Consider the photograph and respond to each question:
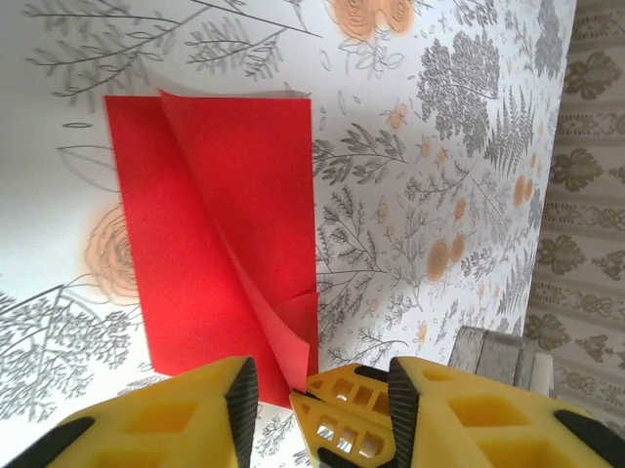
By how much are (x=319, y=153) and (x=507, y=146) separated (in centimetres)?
30.3

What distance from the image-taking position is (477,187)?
37.6cm

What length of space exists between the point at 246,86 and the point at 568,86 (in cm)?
62.8

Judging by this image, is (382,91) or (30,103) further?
(382,91)

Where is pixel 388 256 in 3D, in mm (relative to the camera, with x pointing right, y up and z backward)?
(53, -16, -277)

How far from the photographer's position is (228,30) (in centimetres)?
15.6

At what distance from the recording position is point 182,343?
165mm

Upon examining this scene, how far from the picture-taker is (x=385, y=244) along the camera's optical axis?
0.887ft

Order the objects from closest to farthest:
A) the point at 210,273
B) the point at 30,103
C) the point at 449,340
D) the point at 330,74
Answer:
the point at 30,103
the point at 210,273
the point at 330,74
the point at 449,340

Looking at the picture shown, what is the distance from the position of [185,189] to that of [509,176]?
1.313 ft

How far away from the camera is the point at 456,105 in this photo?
31.5 cm

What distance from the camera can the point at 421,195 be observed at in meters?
0.296

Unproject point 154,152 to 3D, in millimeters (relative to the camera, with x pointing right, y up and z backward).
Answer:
(-60, 31, -142)

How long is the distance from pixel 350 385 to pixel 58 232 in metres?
0.148

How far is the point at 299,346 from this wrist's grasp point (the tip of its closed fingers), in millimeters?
116

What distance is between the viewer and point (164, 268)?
6.04 inches

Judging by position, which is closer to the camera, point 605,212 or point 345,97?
point 345,97

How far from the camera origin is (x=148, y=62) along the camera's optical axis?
0.136m

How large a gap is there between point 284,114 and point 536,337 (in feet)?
2.231

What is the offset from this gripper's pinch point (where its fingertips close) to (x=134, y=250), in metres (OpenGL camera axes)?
(-0.071, 0.028, -0.050)

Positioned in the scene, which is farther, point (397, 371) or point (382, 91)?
point (382, 91)

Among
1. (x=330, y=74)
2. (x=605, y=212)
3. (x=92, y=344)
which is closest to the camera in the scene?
(x=92, y=344)

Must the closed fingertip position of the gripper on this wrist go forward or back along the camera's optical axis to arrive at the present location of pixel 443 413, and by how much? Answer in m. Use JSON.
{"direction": "back", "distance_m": 0.031}

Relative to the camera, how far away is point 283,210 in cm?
19.3

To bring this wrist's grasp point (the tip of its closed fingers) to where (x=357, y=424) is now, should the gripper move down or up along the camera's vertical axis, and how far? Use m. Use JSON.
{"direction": "down", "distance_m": 0.054}

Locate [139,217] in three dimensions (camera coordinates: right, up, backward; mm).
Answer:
(-67, 6, -143)
